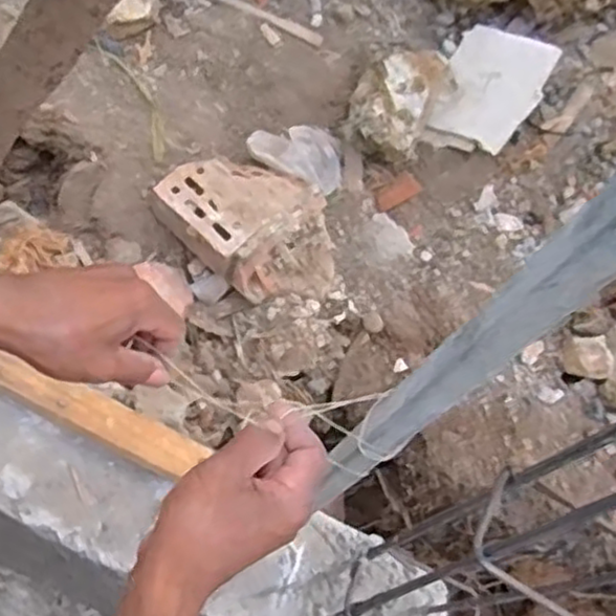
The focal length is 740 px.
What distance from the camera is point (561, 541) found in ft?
2.555

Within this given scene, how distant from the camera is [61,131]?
82.3 centimetres

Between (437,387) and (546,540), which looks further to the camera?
(546,540)

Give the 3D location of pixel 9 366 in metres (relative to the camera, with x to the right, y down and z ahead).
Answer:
(-0.278, 0.054, 0.655)

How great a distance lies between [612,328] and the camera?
81.1 cm

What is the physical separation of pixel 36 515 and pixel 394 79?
60.5 cm

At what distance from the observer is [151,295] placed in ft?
1.617

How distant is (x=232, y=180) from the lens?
79.7 cm

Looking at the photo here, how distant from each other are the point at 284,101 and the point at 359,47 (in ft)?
0.388

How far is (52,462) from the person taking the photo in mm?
677

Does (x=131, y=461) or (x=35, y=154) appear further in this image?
(x=35, y=154)

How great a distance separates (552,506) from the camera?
2.512ft

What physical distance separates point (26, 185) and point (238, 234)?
292mm

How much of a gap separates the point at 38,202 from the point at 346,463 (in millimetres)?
553

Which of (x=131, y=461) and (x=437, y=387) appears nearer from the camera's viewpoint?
(x=437, y=387)

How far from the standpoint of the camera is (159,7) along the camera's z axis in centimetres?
90.4

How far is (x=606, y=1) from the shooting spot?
3.097ft

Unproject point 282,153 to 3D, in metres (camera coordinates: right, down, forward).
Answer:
(-0.032, -0.169, 0.839)

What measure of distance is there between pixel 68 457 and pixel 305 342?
28.2 cm

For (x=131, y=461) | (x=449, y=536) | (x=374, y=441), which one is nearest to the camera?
(x=374, y=441)

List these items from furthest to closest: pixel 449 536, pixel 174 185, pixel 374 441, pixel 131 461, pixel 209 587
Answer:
pixel 449 536
pixel 174 185
pixel 131 461
pixel 374 441
pixel 209 587

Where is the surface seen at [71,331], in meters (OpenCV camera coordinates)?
(-0.147, 0.015, 0.443)

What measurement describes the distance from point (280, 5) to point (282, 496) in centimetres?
71.0
